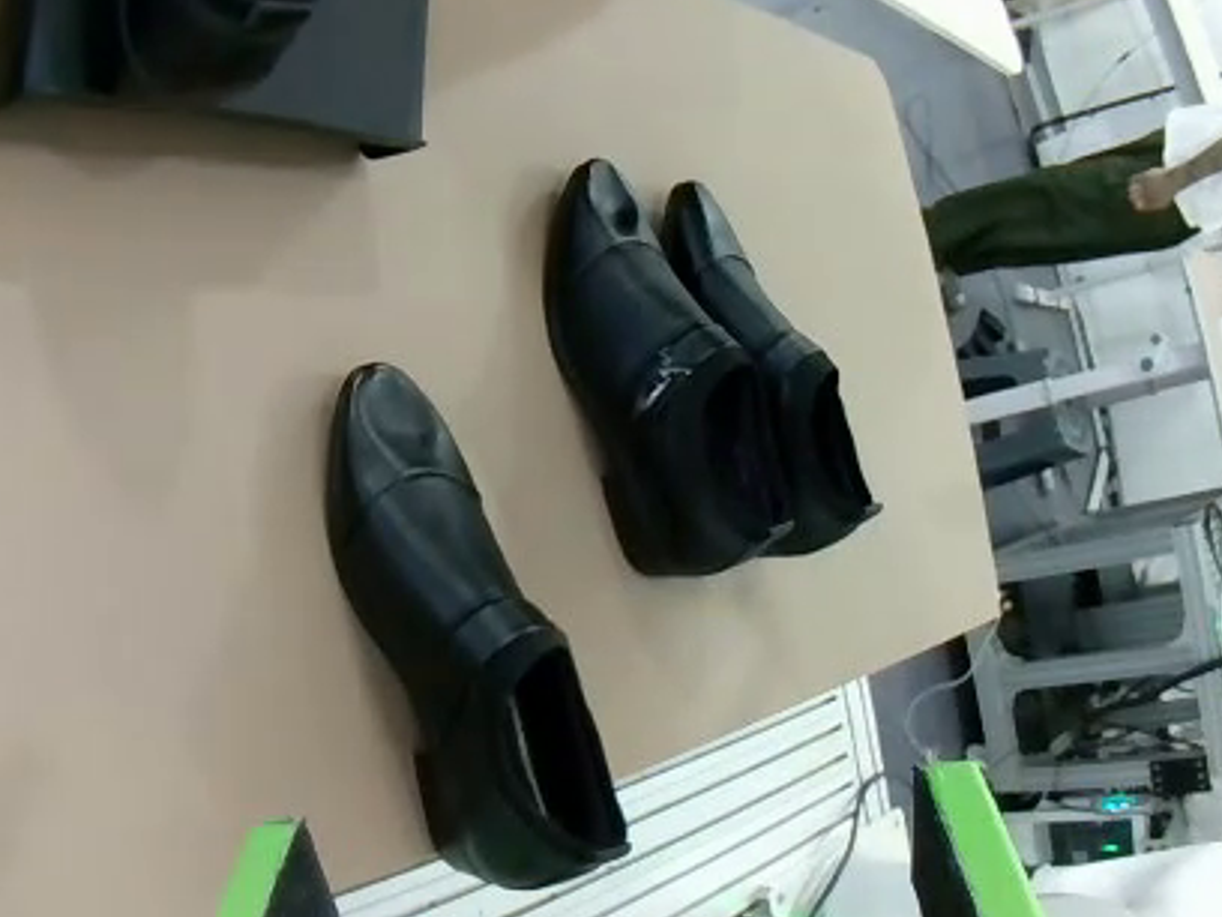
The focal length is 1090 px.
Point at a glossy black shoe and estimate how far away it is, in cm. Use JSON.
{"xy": [516, 783], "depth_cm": 47.9}
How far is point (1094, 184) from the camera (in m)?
2.387
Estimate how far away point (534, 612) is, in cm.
50.4
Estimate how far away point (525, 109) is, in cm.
68.0
